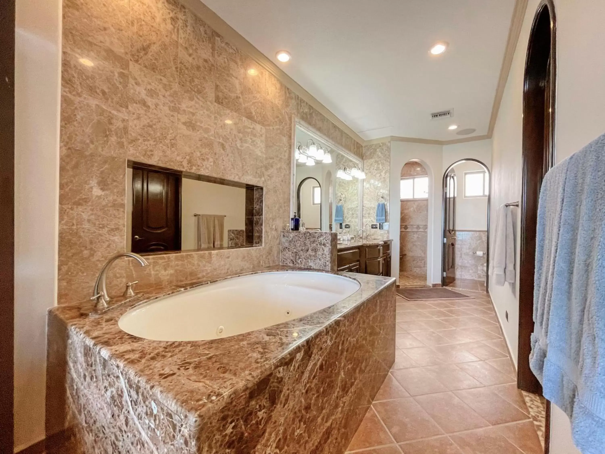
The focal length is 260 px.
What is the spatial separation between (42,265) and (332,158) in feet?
11.0

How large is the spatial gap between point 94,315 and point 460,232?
621cm

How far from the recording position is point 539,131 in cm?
172

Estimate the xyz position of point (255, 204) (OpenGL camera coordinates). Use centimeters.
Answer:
(-45, 22, -254)

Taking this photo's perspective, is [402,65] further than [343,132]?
No

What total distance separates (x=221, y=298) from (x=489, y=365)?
84.1 inches

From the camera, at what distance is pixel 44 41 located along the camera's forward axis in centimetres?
123

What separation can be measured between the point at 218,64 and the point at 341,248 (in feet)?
6.87

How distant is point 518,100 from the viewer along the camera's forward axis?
79.7 inches

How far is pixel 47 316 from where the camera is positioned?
4.08 feet

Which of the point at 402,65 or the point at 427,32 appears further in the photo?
the point at 402,65

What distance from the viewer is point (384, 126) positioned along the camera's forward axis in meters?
4.06

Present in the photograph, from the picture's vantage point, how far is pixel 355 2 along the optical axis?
1824mm

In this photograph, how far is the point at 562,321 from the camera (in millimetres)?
636

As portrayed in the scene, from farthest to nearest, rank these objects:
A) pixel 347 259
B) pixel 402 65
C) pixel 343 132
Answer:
pixel 343 132, pixel 347 259, pixel 402 65

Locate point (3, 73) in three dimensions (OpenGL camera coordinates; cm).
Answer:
(-127, 65, -111)

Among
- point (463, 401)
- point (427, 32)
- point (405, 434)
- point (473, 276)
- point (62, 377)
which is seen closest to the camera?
point (62, 377)

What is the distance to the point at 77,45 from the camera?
1331 millimetres

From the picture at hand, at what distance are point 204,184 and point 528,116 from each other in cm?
252

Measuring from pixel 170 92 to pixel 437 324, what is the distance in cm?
328

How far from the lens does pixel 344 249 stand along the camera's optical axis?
3059 mm

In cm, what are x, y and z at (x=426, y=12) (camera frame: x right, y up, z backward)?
(90, 155, -190)

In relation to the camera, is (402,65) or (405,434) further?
(402,65)
